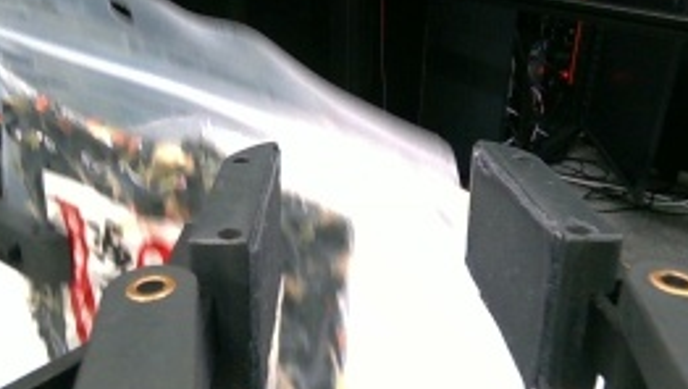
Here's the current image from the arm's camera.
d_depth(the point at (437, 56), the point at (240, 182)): 6ft.
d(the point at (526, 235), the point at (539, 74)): 6ft.
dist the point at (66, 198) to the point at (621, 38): 6ft.
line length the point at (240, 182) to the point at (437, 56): 6ft.
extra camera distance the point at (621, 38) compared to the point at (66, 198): 5ft.
